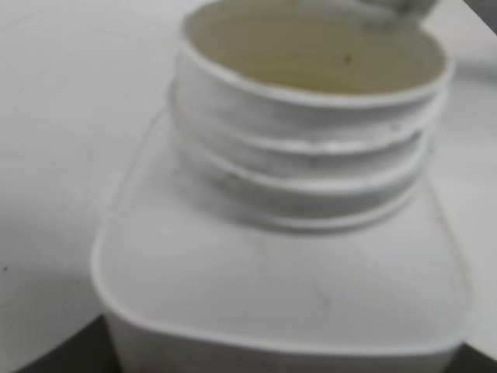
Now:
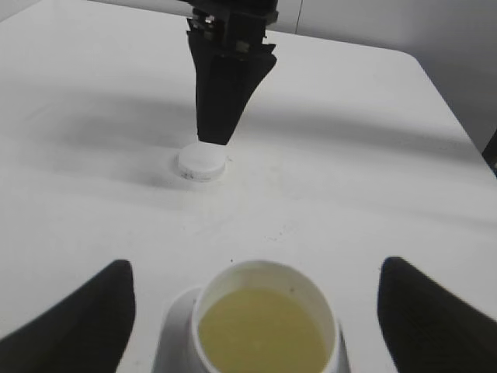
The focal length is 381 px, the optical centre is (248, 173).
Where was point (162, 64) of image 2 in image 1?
out of view
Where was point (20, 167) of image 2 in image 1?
out of view
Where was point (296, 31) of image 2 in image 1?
out of view
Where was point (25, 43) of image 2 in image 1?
out of view
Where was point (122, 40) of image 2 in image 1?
out of view
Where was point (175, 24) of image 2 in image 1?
out of view
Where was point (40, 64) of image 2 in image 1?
out of view
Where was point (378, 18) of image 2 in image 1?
out of view
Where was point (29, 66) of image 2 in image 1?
out of view
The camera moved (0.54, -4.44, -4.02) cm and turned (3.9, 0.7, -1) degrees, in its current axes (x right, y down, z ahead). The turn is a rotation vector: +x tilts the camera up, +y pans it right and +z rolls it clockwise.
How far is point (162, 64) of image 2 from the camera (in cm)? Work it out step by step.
In image 1: out of view, so can't triangulate
Depth ≈ 45.1 cm
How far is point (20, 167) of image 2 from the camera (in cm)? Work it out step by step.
In image 1: out of view, so can't triangulate
Depth ≈ 28.9 cm
